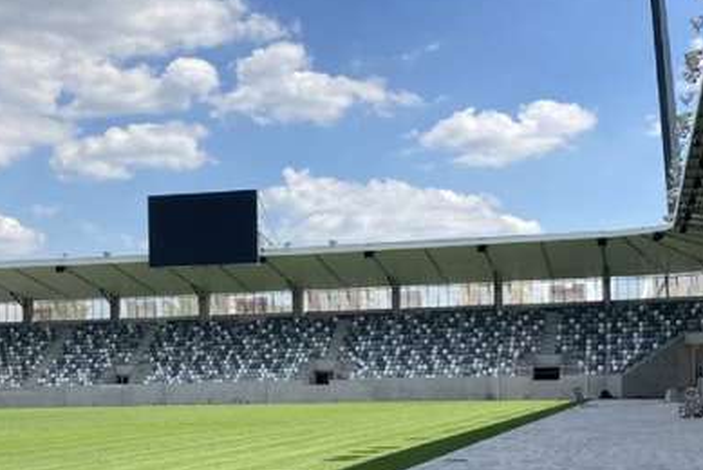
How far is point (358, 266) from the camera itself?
77.8 metres

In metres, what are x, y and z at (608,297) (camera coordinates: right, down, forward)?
(16.89, 4.22, 80.56)

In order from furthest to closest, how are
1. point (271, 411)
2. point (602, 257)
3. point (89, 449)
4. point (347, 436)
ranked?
1. point (602, 257)
2. point (271, 411)
3. point (347, 436)
4. point (89, 449)

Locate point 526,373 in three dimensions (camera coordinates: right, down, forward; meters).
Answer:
(10.65, 8.48, 73.43)

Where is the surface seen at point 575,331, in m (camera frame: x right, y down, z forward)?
(14.10, 6.19, 76.60)

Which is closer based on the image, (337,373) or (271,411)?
(271,411)

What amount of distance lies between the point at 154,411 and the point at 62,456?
3694 centimetres

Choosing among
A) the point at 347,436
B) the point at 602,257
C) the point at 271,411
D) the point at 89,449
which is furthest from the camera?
the point at 602,257

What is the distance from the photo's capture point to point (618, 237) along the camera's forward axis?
2677 inches

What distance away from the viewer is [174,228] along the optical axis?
70408mm

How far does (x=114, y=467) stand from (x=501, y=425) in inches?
709

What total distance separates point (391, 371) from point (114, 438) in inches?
1737

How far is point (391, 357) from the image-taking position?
254ft

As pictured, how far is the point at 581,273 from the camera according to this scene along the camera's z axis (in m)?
79.5

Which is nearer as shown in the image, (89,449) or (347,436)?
(89,449)

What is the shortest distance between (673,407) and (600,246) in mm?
18953

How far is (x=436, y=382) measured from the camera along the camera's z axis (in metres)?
72.5

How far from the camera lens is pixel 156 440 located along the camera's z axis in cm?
3178

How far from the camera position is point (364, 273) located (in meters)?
79.8

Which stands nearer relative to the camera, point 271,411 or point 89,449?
point 89,449

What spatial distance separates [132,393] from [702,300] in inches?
1426

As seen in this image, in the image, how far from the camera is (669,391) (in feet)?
204

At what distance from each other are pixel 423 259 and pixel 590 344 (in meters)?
11.5
